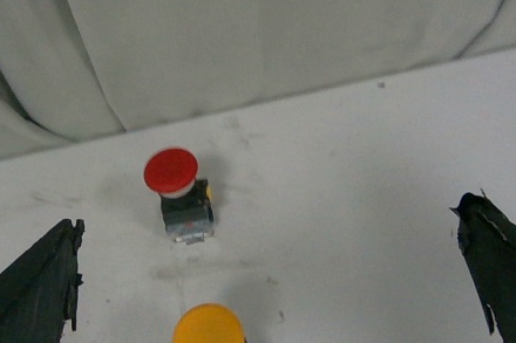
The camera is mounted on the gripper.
Q1. Would the yellow cap seen at (208, 334) have a bigger row number than the red-capped button seen at (171, 170) in an image array where row 0 is the top?
A1. yes

Q2. With a gradient filter shading the lower part of the frame, which of the yellow cap seen at (208, 334) or the red-capped button seen at (171, 170) receives heavier shading?
A2. the yellow cap

